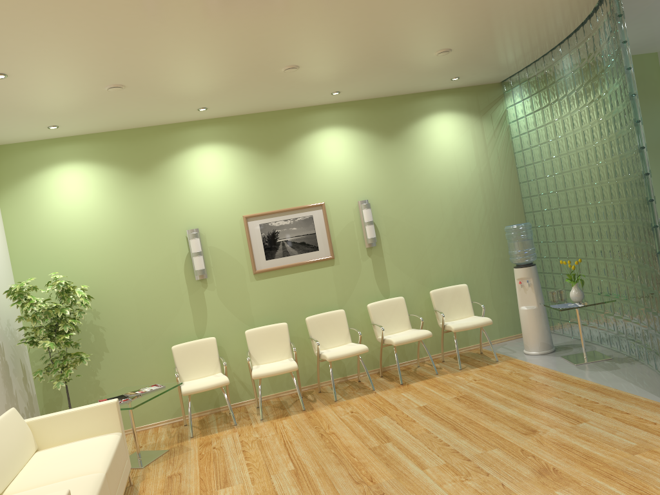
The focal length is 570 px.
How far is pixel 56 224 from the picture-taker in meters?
6.22

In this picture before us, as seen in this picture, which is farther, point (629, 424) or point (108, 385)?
point (108, 385)

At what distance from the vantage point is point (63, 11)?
11.1 feet

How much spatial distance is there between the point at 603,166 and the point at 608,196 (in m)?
0.30

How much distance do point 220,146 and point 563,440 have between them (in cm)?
466

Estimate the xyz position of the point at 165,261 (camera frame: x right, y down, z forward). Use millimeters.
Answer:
(-1867, 157, 6481)

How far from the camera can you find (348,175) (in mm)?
7007

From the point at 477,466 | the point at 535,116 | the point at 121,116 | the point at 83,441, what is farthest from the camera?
the point at 535,116

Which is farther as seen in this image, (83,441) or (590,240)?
(590,240)

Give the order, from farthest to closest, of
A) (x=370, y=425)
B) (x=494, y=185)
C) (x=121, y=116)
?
(x=494, y=185) → (x=121, y=116) → (x=370, y=425)

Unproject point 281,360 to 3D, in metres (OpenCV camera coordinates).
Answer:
(-0.55, 1.28, 6.46)

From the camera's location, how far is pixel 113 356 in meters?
6.33

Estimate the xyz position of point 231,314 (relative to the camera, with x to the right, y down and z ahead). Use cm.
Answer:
(-115, 78, 664)

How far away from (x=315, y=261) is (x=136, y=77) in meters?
3.01

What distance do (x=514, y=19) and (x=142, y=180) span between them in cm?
419

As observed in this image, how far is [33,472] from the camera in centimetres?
397

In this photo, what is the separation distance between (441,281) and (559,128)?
228 centimetres

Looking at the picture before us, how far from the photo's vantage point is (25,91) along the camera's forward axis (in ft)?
15.1

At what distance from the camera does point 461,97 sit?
24.2 feet

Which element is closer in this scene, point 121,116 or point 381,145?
point 121,116

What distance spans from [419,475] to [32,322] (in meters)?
3.78

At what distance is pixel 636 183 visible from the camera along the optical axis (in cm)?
481

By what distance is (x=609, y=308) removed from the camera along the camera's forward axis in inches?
240
